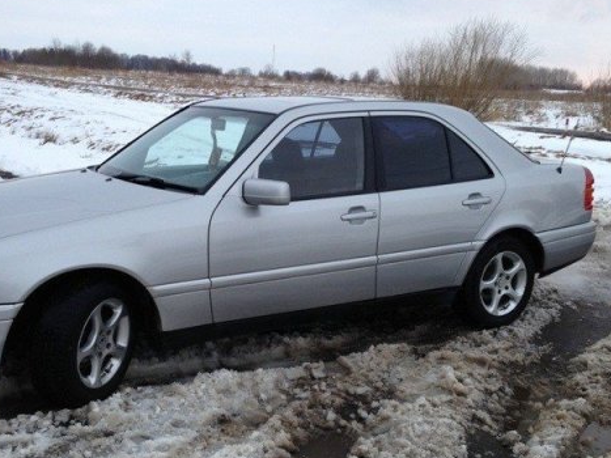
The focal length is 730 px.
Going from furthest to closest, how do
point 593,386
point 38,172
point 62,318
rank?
point 38,172
point 593,386
point 62,318

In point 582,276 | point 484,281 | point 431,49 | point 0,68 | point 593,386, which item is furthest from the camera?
point 0,68

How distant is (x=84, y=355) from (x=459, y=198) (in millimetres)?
2611

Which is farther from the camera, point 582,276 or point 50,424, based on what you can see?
point 582,276

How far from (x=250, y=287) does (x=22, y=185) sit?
1545 mm

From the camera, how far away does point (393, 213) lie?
4.56 m

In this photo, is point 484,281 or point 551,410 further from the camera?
point 484,281

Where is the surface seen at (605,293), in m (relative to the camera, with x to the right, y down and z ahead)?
(2.58, 0.56, 6.39)

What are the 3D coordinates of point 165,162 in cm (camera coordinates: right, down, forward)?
(-87, -41, 455)

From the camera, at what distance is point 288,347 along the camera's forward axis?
185 inches

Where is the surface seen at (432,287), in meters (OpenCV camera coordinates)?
(0.84, 0.39, 4.90)

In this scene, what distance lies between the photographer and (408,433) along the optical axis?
363cm

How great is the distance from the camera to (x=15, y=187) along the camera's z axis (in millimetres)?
4301

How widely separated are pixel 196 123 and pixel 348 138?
1.03 meters

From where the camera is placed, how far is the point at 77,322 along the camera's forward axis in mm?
3502

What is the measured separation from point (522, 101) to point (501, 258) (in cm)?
2235

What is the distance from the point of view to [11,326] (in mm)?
3386

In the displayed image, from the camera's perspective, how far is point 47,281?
3.49 m

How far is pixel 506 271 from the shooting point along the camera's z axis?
17.3ft

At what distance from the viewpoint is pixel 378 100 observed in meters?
4.96

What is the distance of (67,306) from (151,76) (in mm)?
75193

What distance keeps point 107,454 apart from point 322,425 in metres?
1.08

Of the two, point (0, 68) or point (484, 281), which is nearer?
point (484, 281)
